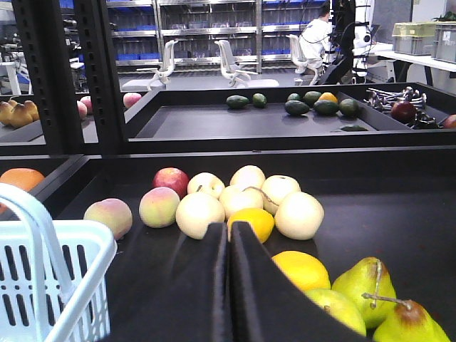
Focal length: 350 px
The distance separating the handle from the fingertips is 7.5 inches.
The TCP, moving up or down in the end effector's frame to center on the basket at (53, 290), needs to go 8.5 inches down.
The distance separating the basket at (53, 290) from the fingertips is 14.7 inches.
